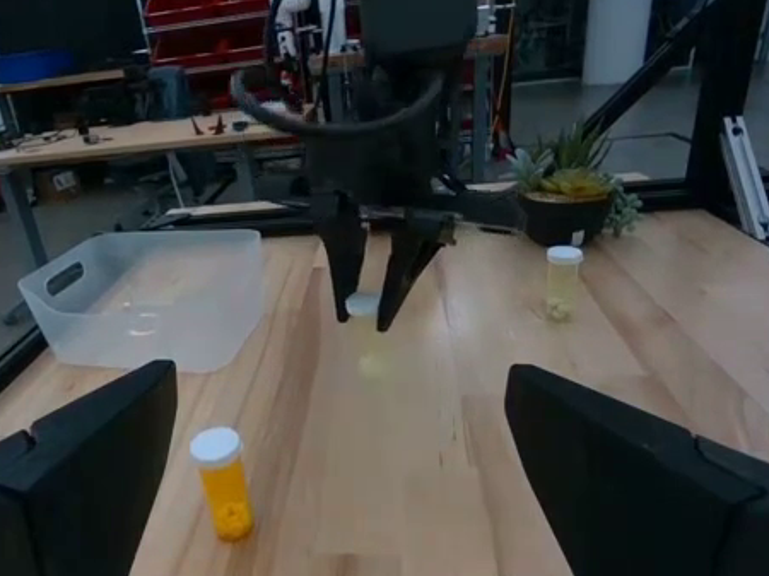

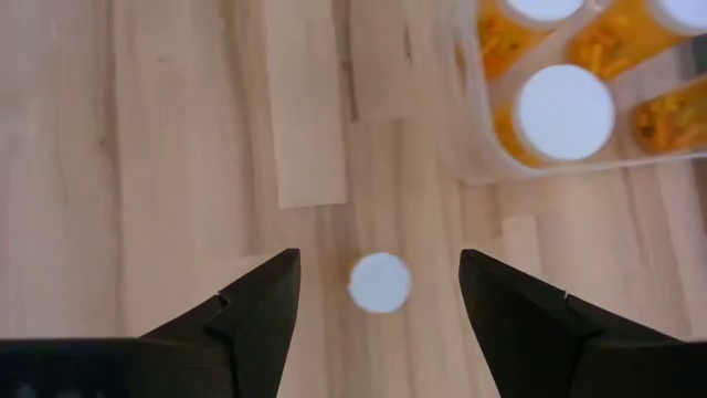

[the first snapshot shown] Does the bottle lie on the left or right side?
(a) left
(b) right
(a)
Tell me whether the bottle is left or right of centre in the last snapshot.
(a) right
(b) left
(a)
